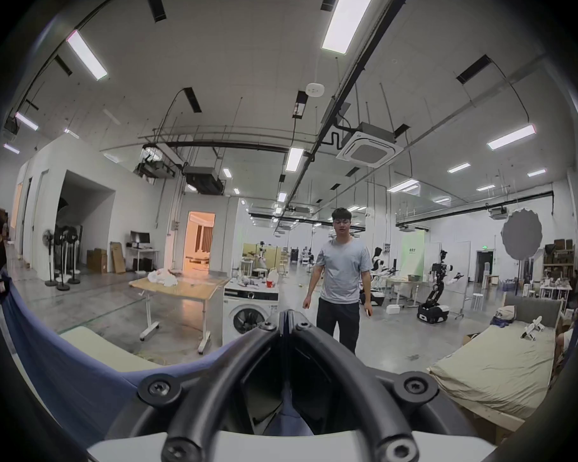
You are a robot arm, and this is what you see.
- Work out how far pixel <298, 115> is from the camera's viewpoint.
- around 4.91 m
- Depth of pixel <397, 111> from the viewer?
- around 3.82 m
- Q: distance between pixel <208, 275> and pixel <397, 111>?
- around 8.36 m
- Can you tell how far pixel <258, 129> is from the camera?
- around 5.71 m
